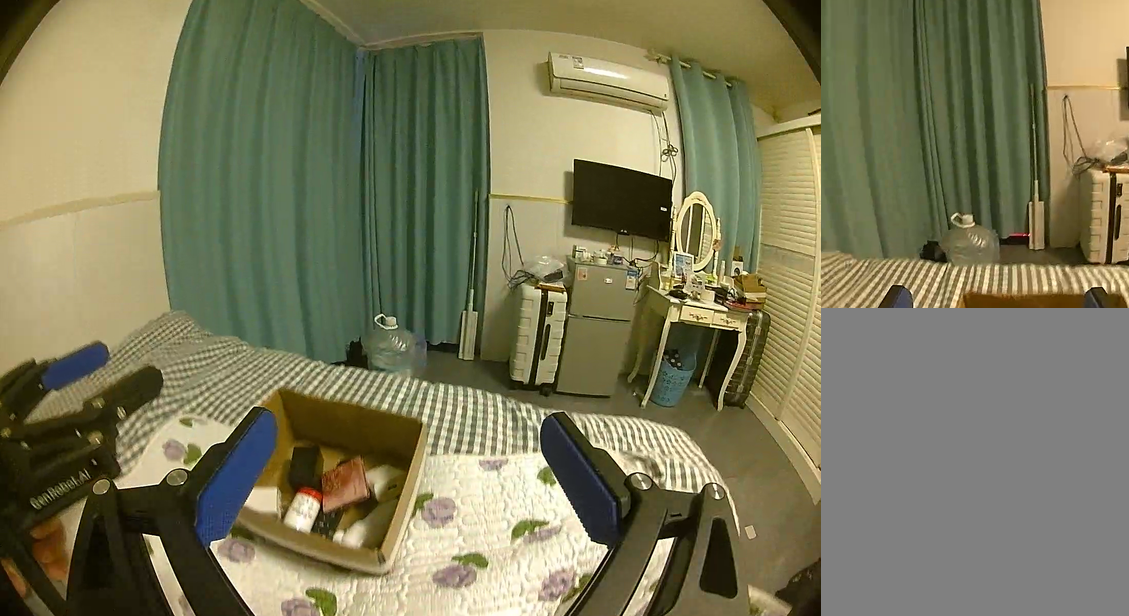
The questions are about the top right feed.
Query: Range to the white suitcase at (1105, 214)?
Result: Approximately 5.6 ft.
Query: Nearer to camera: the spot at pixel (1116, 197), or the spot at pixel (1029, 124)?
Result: The spot at pixel (1116, 197).
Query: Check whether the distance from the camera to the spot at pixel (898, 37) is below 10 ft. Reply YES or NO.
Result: YES.
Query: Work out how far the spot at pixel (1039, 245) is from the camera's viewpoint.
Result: Approximately 7.4 ft.
